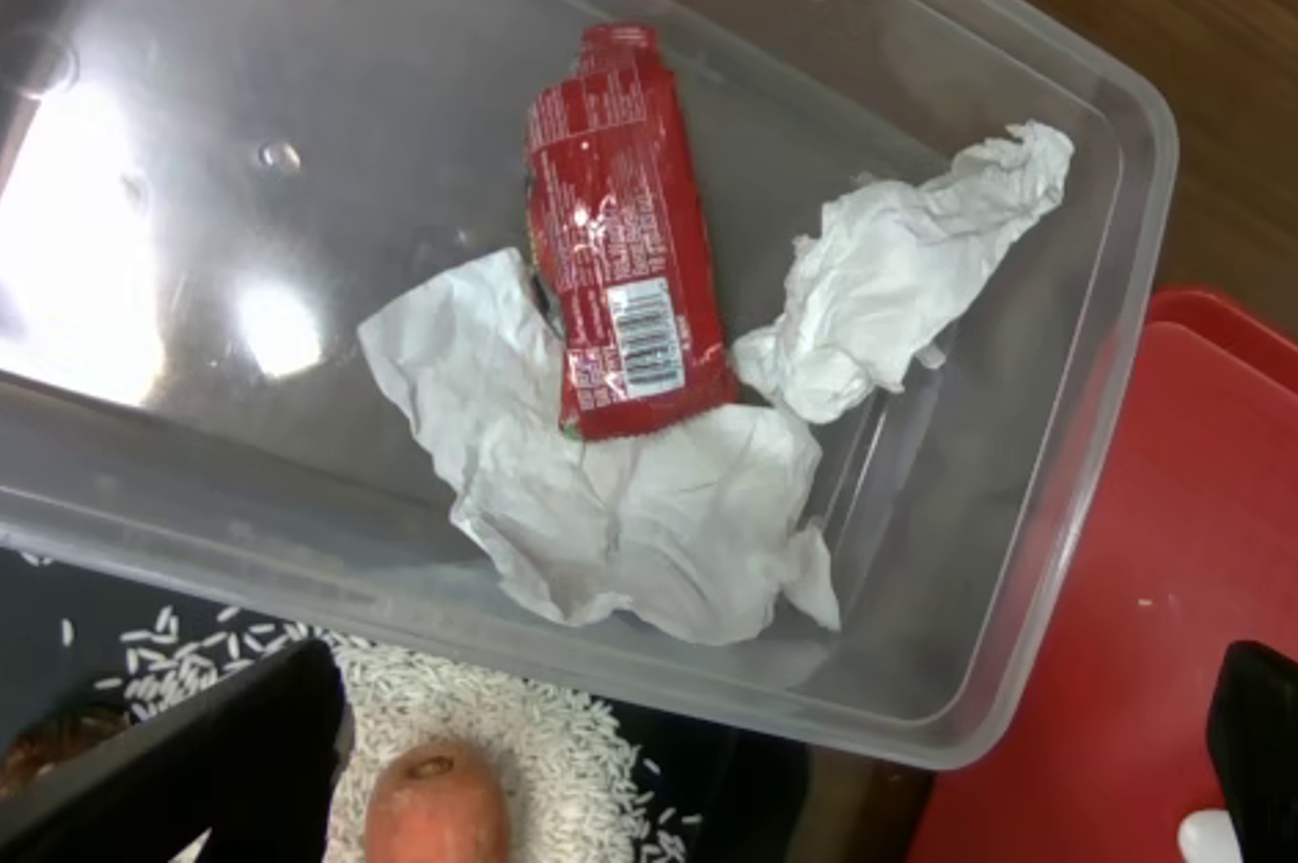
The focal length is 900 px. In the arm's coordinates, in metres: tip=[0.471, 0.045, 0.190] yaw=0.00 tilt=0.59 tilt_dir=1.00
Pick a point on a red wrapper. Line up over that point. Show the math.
Red wrapper: pixel (614, 218)
Where the gripper would land: (580, 511)
Gap right in the picture ≈ 0.007 m
Gap up in the picture ≈ 0.081 m
Picture right, in the arm's axes = (cos(yaw), sin(yaw)) = (cos(0.00), sin(0.00)) = (1.000, 0.000)
Picture up, in the arm's axes = (-sin(yaw), cos(yaw)) = (0.000, 1.000)
Move = gap right × picture right + gap up × picture up = 0.007 × (1.000, 0.000) + 0.081 × (0.000, 1.000) = (0.007, 0.081) m
Target = tip + move = (0.471, 0.045) + (0.007, 0.081) = (0.478, 0.126) m
Distance to move = √(0.007² + 0.081²) = 0.081 m
Lined up already (within 0.02 m)? 0.081 ≥ 0.02, so no
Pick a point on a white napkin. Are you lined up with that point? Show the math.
White napkin: pixel (639, 523)
Where the gripper would land: (580, 511)
Gap right in the picture ≈ 0.018 m
Gap up in the picture ≈ -0.005 m
Picture right, in the arm's axes = (cos(yaw), sin(yaw)) = (cos(0.00), sin(0.00)) = (1.000, 0.000)
Picture up, in the arm's axes = (-sin(yaw), cos(yaw)) = (0.000, 1.000)
Move = gap right × picture right + gap up × picture up = 0.018 × (1.000, 0.000) + (-0.005) × (0.000, 1.000) = (0.018, -0.005) m
Target = tip + move = (0.471, 0.045) + (0.018, -0.005) = (0.489, 0.040) m
Distance to move = √(0.018² + (-0.005)²) = 0.019 m
Lined up (within 0.02 m)? 0.019 < 0.02, so yes
